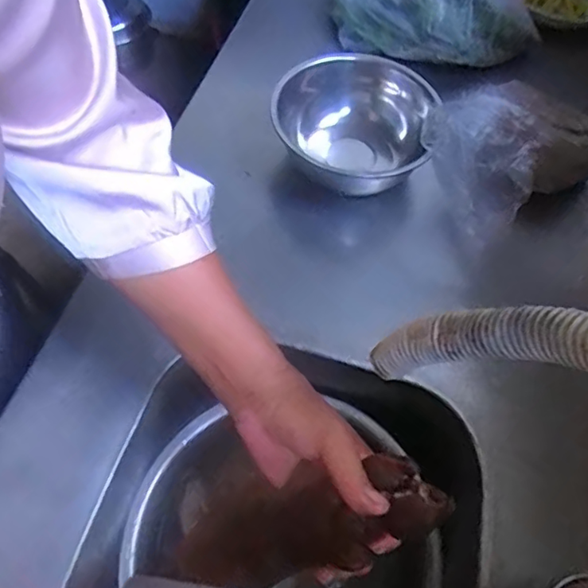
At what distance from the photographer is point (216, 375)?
1.315ft

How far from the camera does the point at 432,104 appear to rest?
0.603 metres

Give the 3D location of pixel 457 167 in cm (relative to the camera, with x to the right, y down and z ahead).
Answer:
(16.5, -12.8, 55.1)

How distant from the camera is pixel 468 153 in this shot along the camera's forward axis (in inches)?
21.16

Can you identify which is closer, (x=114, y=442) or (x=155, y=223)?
(x=155, y=223)

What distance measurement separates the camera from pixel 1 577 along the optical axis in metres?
0.471

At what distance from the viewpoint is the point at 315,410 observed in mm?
376

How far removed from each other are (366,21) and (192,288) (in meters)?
0.518

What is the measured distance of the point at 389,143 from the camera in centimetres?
65.2

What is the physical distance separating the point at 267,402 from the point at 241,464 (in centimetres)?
23.2

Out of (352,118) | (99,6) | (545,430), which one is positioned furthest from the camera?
(352,118)

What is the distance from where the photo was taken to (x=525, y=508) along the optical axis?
48.8 centimetres

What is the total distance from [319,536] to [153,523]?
167 mm

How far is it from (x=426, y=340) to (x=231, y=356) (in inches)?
6.21

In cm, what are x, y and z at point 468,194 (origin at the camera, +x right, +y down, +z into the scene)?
(17.7, -10.1, 55.5)

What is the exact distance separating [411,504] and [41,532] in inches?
12.93

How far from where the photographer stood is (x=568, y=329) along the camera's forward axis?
0.677ft

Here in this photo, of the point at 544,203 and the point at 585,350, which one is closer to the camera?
the point at 585,350

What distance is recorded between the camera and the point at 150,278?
0.386 metres

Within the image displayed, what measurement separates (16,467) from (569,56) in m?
0.786

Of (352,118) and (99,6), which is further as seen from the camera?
(352,118)

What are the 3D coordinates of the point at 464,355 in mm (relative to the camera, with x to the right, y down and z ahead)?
(79, 28, 260)

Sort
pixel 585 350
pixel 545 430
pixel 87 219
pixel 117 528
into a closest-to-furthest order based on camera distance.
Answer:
pixel 585 350
pixel 87 219
pixel 545 430
pixel 117 528
